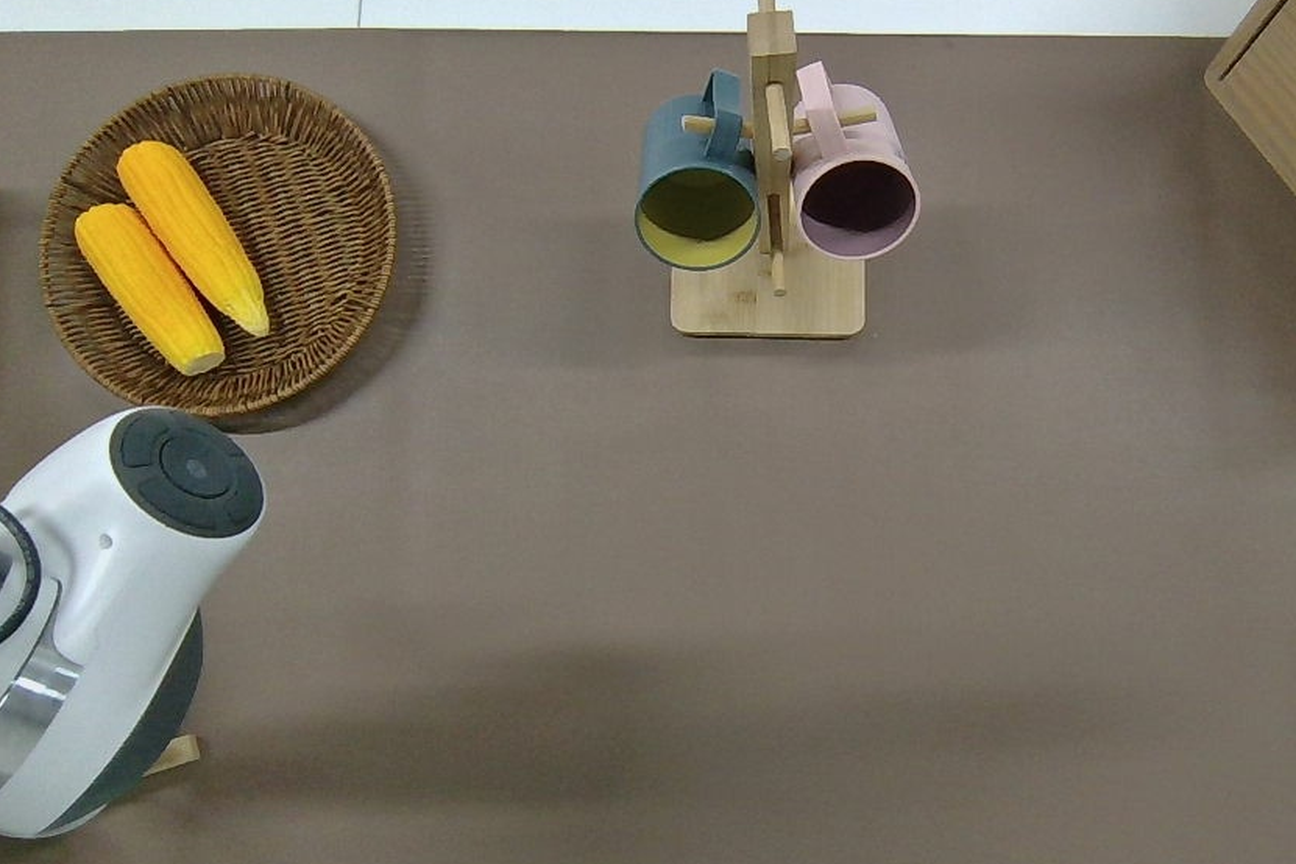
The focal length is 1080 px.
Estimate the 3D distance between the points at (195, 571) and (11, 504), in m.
0.090
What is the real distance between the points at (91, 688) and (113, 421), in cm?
11.4
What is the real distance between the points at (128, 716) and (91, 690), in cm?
1.9
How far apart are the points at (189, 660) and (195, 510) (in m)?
0.071
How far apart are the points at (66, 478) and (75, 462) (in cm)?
0.8
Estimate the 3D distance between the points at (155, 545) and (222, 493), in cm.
3.7
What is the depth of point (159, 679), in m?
0.457
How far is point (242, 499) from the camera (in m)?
0.486
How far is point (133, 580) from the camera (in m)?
0.444
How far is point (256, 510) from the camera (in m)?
0.492
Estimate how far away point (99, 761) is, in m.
0.430
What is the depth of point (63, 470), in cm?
45.6
